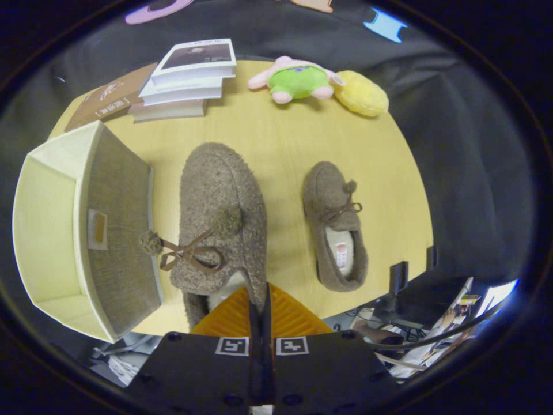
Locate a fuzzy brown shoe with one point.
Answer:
[220, 213]

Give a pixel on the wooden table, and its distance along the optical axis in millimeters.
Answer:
[281, 139], 355 millimeters

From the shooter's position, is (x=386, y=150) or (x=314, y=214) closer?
(x=314, y=214)

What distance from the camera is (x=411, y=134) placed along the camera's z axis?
763 millimetres

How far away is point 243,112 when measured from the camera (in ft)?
1.165

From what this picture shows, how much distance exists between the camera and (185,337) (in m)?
0.057

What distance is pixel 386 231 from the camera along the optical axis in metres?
0.361

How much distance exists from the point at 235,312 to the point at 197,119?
39.1 centimetres

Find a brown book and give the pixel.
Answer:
[108,98]

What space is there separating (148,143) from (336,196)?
363 millimetres

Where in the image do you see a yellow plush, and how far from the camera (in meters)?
(361, 93), 0.363 meters

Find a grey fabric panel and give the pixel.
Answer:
(120,242)

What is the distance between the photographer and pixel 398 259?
0.355 metres

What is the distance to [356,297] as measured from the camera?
0.312 m

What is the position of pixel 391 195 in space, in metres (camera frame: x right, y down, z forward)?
(0.273, -0.035, 0.389)

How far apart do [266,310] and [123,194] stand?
222 millimetres

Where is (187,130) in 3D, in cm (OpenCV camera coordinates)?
(-17.2, -17.8, 31.6)

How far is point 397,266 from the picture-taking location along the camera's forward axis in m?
0.336

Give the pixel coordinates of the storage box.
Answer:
[48,231]

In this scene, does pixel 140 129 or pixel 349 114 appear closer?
pixel 140 129

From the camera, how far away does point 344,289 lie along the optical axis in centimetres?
23.7

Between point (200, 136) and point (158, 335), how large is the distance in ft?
1.454
